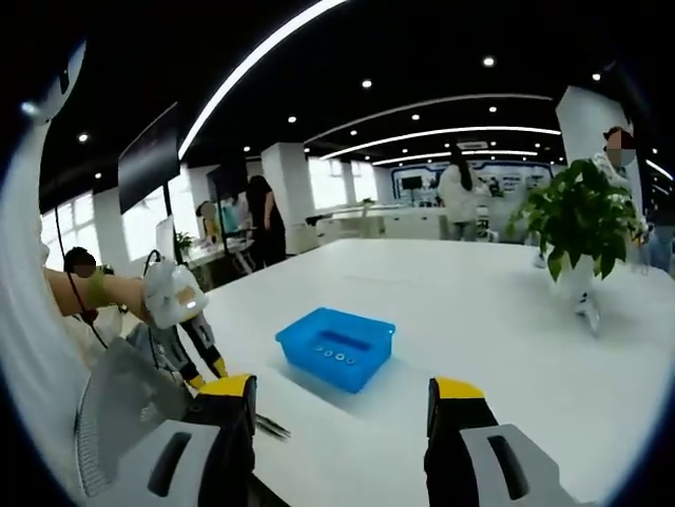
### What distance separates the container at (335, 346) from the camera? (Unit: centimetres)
38.5 cm.

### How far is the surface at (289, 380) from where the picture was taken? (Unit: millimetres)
317 mm.

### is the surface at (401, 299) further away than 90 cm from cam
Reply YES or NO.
NO.

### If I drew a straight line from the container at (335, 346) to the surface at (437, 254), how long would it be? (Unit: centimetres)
64.9 cm.

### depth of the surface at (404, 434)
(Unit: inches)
7.9 in.

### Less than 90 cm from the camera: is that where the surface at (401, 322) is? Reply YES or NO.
YES.

